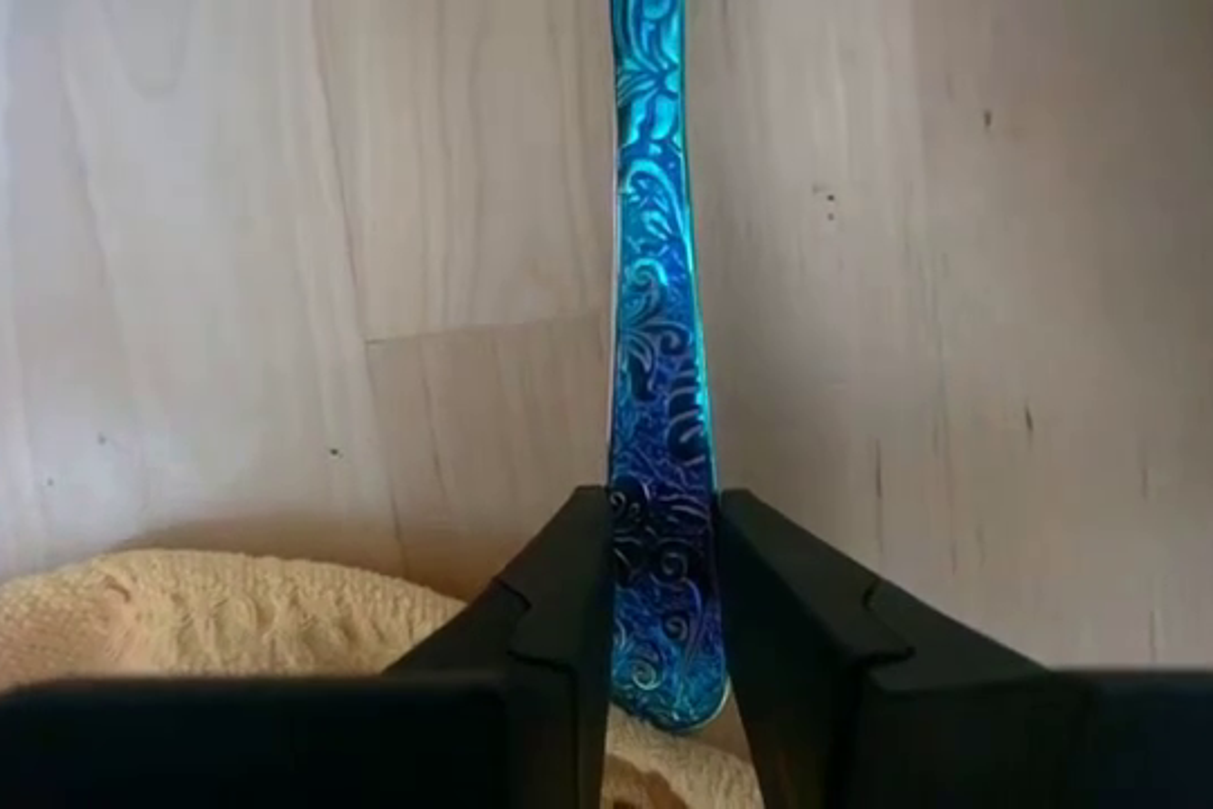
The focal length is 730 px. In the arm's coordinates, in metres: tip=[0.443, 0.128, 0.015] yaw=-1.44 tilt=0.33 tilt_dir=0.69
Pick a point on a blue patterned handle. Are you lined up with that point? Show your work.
Blue patterned handle: pixel (668, 684)
Going straight down, the gripper lands at: (665, 528)
Error right in the picture ≈ 0.001 m
Error up in the picture ≈ -0.020 m
Picture right, in the arm's axes = (cos(yaw), sin(yaw)) = (cos(-1.44), sin(-1.44)) = (0.130, -0.991)
Picture up, in the arm's axes = (-sin(yaw), cos(yaw)) = (0.991, 0.130)
Move = error right · picture right + error up · picture up = 0.001 · (0.130, -0.991) + (-0.020) · (0.991, 0.130) = (-0.020, -0.004) m
Goal = tip + move = (0.443, 0.128) + (-0.020, -0.004) = (0.423, 0.124) m
Length of the move = √((-0.020)² + (-0.004)²) = 0.02040 m
Lined up (within 0.02 m)? 0.02040 ≥ 0.02, so no
